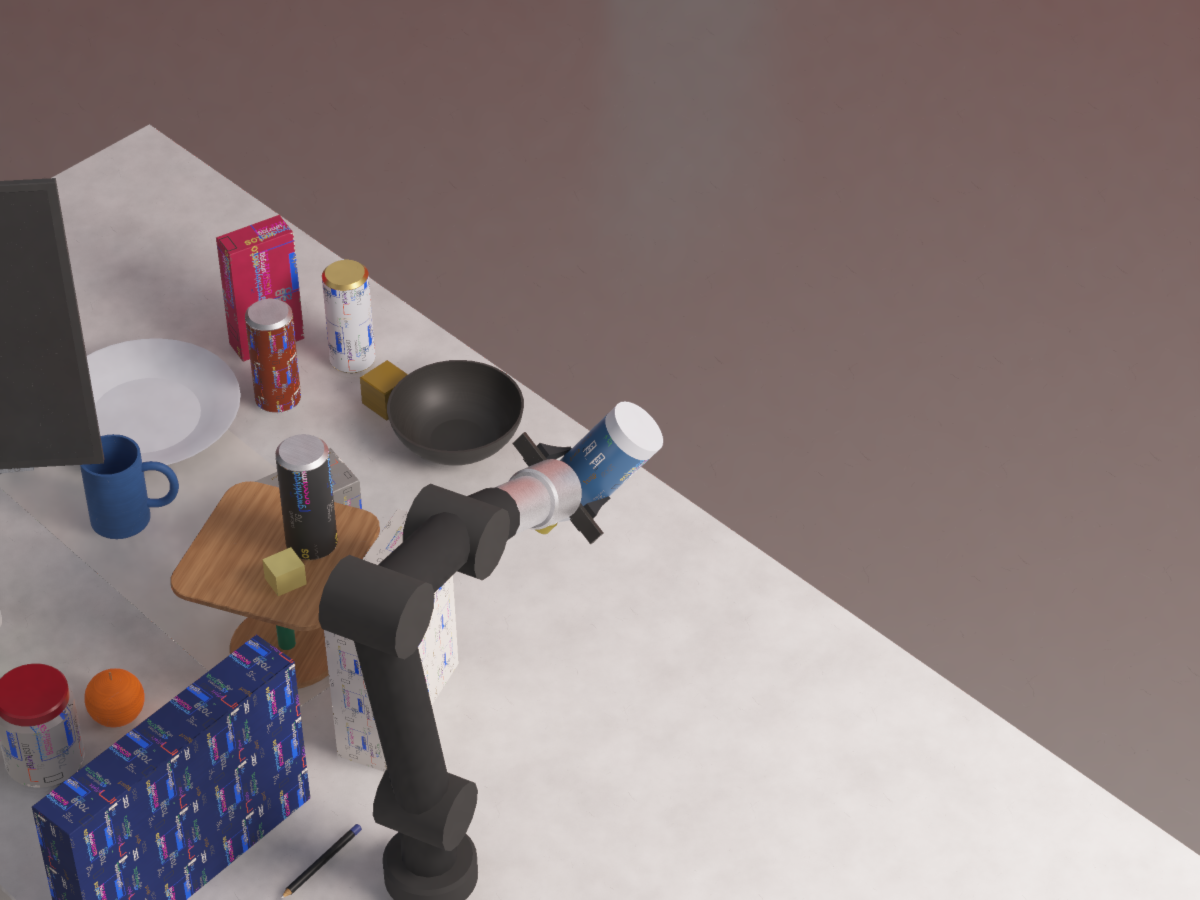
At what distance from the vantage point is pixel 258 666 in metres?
2.841

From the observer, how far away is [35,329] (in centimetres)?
302.0

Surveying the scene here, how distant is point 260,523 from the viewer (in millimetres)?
3065

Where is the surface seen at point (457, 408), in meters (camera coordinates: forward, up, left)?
(3.394, 0.047, 0.163)

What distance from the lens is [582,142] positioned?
4.897 metres

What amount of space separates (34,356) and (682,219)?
1.866 metres

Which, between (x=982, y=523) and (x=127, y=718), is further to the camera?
(x=982, y=523)

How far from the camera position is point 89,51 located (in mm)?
5094

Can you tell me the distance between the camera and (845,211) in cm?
476.0

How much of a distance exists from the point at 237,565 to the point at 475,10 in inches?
91.60

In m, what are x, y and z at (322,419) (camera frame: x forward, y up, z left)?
(3.394, 0.035, 0.317)

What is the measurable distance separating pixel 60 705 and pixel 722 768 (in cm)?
66.5

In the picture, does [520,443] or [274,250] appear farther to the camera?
[274,250]

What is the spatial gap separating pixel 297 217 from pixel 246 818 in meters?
1.995

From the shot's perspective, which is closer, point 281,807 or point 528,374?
point 281,807

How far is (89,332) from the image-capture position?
3507mm

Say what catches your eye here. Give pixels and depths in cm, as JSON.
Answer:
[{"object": "box", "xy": [258, 275], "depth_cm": 339.6}, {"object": "bottle", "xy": [612, 452], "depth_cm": 291.4}]

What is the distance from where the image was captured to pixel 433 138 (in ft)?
16.104
